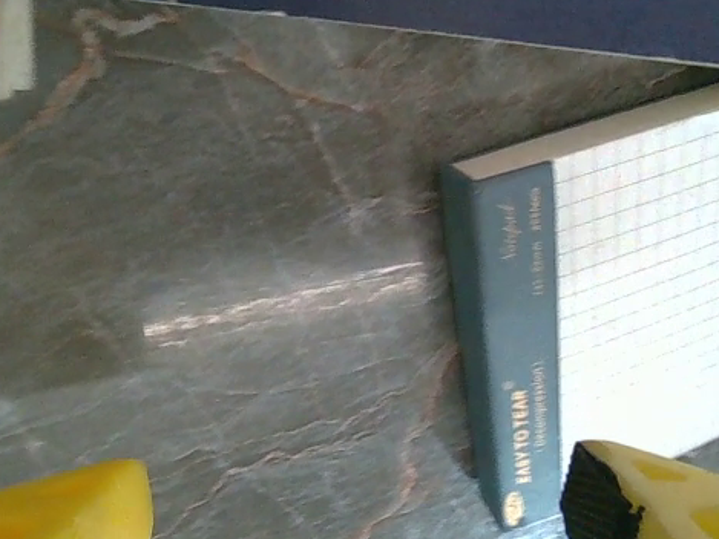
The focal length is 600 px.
Compute the displacement from the fingertips to the thin gridded notebook at column 649, row 256 in the end-effector frame. (Unit: cm) Answer in JSON. Count left and down and forward as positive. Answer: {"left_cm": -5.9, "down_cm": -1.8, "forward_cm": 4.1}
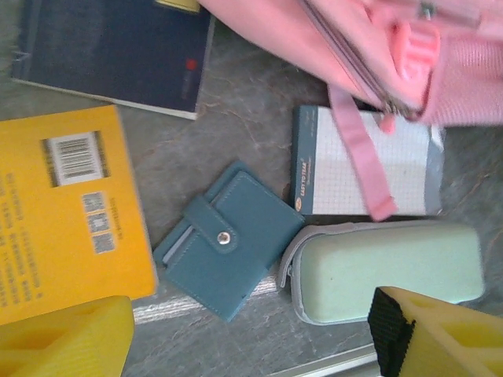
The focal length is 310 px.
Compute the displacement from the fingertips to the navy book at column 131, row 53 in the end-effector frame. (Unit: cm) Answer in JSON. Positive means left and down and forward. Answer: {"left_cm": 8.9, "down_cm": -6.4, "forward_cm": 17.4}
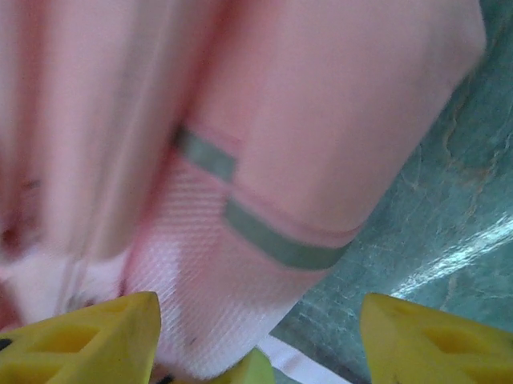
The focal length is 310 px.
Compute the displacement from the fingertips to the grey strip at column 287, row 251 in the end-effector frame. (Unit: cm) Answer in JSON. Count left and down and forward as positive. Answer: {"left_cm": -0.7, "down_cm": -1.8, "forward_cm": 0.3}
